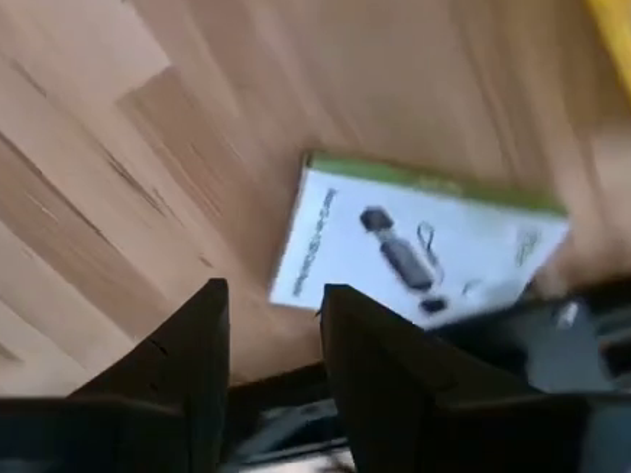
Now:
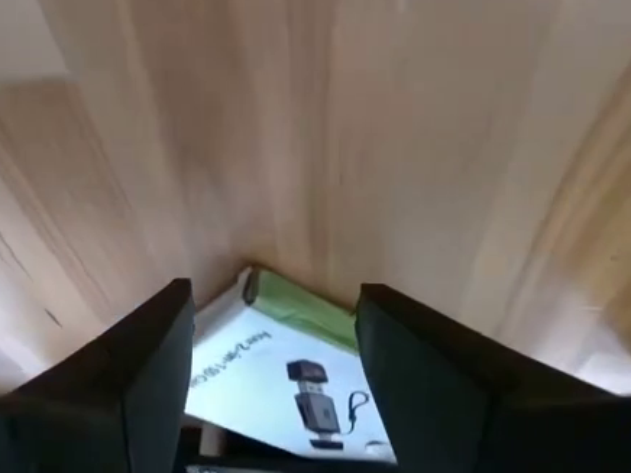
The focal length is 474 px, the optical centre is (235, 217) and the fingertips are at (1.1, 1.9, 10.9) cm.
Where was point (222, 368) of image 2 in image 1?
[318, 239]
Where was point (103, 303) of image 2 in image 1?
[233, 233]
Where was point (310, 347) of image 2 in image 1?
[368, 193]
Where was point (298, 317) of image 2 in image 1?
[349, 169]
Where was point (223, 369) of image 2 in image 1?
[320, 240]
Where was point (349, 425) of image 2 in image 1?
[437, 271]
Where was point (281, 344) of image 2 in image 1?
[348, 199]
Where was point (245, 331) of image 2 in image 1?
[319, 194]
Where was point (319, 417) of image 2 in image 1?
[410, 269]
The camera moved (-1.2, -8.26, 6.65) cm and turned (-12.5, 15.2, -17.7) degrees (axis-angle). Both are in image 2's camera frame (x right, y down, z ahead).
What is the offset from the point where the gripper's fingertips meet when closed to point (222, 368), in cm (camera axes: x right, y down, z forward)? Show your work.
In image 1: (318, 239)
Lens distortion: small
Without the rotation = (318, 239) rotated by (12.5, -15.2, 17.7) degrees = (198, 141)
Parallax in y = 141 - 368 = -227 px
Pixels from centre = 141 - 217 = -76 px
Depth = (focal length * move down - pixels from centre * move ahead) / parallax = (474 * (-8.26) - (-76) * 6.65) / (-227) = (-3915.24 - (-505.4)) / (-227) = -3409.84 / (-227) = 15.0 cm
Right of the camera = (x - centre x) * depth / focal length = (222 - 235) * 15.0 / 474 = -0.4 cm
Down from the camera = (y - centre y) * depth / focal length = (368 - 217) * 15.0 / 474 = 4.8 cm
Offset = (right, down, depth) - fingertips = (-0.4, 4.8, 15.0) - (1.1, 1.9, 10.9) = (-1.5, 2.9, 4.1) cm
Would closing now pinch that exact spot? no
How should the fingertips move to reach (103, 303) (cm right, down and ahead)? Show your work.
In image 1: (233, 233)
Lens distortion: small
Without the rotation = (233, 233) rotated by (12.5, -15.2, 17.7) degrees = (116, 107)
Parallax in y = 107 - 303 = -196 px
Pixels from centre = 107 - 217 = -110 px
Depth = (focal length * move down - pixels from centre * move ahead) / parallax = (474 * (-8.26) - (-110) * 6.65) / (-196) = (-3915.24 - (-731.5)) / (-196) = -3183.74 / (-196) = 16.2 cm
Right of the camera = (x - centre x) * depth / focal length = (103 - 235) * 16.2 / 474 = -4.5 cm
Down from the camera = (y - centre y) * depth / focal length = (303 - 217) * 16.2 / 474 = 2.9 cm
Offset = (right, down, depth) - fingertips = (-4.5, 2.9, 16.2) - (1.1, 1.9, 10.9) = (-5.6, 1.0, 5.3) cm
Would closing now pinch that exact spot? no
